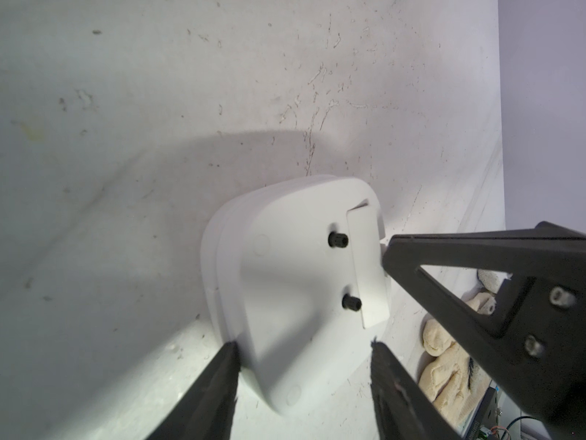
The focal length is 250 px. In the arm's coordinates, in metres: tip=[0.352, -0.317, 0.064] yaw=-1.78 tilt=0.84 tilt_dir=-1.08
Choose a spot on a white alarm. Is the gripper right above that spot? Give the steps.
White alarm: at (285, 274)
Going straight down, the gripper lands at: (300, 351)
Offset right in the picture ≈ -0.008 m
Offset up in the picture ≈ 0.030 m
Picture right, in the arm's axes = (cos(yaw), sin(yaw)) = (cos(-1.78), sin(-1.78)) = (-0.208, -0.978)
Picture up, in the arm's axes = (-sin(yaw), cos(yaw)) = (0.978, -0.208)
Move = offset right * picture right + offset up * picture up = -0.008 * (-0.208, -0.978) + 0.030 * (0.978, -0.208) = (0.031, 0.002) m
New position = tip + move = (0.352, -0.317) + (0.031, 0.002) = (0.383, -0.315) m
Length of the move = sqrt(0.031^2 + 0.002^2) = 0.031 m
Lined up (within 0.02 m)? 0.031 >= 0.02, so no
